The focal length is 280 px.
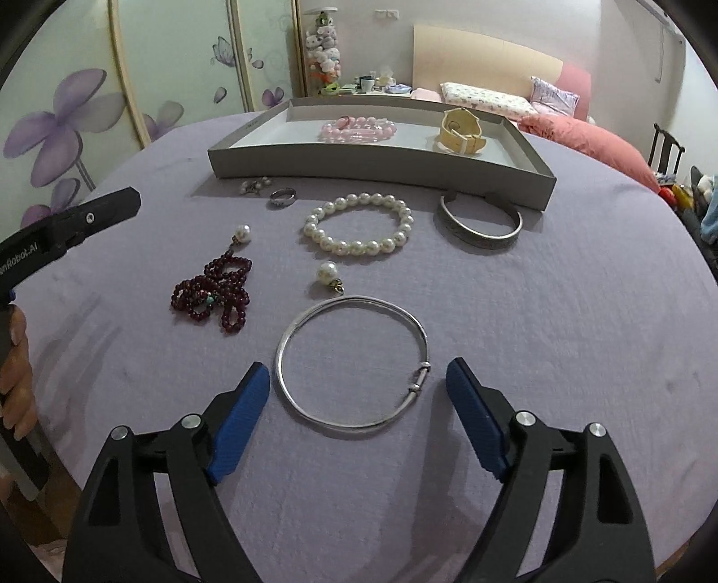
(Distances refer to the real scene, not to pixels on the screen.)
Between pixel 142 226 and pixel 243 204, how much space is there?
0.395 feet

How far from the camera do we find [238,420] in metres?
0.080

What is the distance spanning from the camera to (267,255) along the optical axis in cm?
17.3

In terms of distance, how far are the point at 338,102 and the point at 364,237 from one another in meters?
0.297

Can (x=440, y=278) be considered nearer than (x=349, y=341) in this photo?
No

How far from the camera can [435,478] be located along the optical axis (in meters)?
0.092

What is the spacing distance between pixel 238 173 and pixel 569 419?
1.065 feet

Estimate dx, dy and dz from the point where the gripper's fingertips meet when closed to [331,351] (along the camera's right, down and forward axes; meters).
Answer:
(-0.014, -0.008, 0.002)

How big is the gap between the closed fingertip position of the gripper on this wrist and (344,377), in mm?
10

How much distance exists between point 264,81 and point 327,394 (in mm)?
1902

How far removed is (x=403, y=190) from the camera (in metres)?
0.216

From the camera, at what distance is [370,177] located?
0.221 m

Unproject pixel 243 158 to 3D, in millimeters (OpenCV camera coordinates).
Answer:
(-109, -127, 226)

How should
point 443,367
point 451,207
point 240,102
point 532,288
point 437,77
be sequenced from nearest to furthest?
point 443,367 → point 532,288 → point 451,207 → point 240,102 → point 437,77

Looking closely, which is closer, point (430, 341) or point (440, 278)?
point (430, 341)

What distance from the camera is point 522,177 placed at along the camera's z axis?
0.182 metres

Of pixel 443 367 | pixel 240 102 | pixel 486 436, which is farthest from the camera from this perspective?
pixel 240 102

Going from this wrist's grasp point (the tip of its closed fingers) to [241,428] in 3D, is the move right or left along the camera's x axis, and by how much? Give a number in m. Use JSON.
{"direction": "left", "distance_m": 0.041}

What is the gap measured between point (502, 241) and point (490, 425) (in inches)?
5.32

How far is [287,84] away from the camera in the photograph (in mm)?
1571

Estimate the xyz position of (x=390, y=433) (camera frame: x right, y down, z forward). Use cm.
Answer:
(1.3, 6.0, 10.5)

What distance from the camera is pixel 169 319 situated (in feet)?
0.471

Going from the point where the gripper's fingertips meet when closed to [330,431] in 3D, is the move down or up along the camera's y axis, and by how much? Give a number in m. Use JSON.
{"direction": "down", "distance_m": 0.023}

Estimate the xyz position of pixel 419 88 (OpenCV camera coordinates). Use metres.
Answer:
(0.459, -1.535, 1.640)

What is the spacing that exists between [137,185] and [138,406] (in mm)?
350

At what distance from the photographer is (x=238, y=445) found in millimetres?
76
